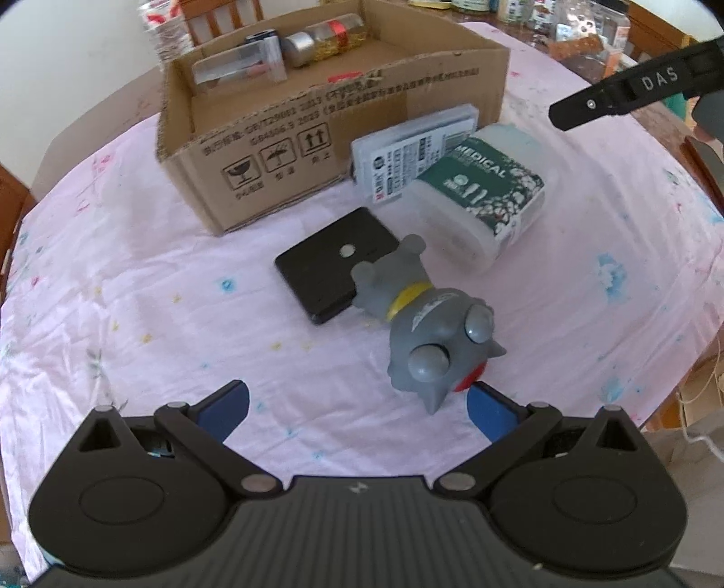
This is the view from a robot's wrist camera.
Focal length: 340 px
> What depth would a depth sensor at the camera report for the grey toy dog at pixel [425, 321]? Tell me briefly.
13.6 cm, roughly.
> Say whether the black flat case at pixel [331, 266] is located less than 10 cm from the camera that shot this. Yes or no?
no
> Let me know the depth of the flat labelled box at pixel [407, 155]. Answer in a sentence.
I'd estimate 18.7 cm.
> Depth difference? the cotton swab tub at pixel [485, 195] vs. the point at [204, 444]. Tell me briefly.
By about 9.1 cm.
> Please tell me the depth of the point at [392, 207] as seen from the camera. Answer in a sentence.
That's 21.5 cm.
